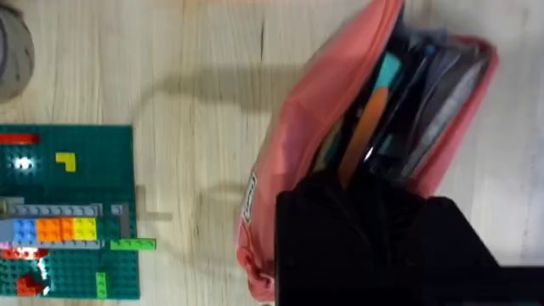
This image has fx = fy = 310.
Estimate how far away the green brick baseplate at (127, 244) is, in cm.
22.0
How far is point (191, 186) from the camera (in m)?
0.271
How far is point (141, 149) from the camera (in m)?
0.268
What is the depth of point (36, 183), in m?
0.270
